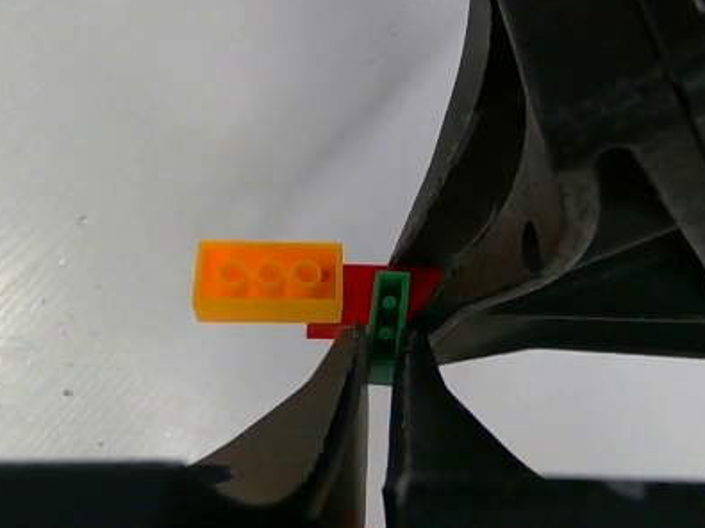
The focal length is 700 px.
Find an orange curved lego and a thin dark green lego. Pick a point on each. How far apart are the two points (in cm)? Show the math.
Orange curved lego: at (247, 280), depth: about 15.1 cm
Thin dark green lego: at (389, 289), depth: about 15.5 cm
Offset across the image: about 3.1 cm
Depth offset = 15.5 - 15.1 = 0.4 cm
Straight-line distance = sqrt(offset across the image^2 + depth offset^2) = sqrt(3.1^2 + 0.4^2) = 3.1 cm
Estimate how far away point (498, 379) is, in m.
0.326
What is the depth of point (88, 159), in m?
0.259
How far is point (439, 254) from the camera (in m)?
0.153
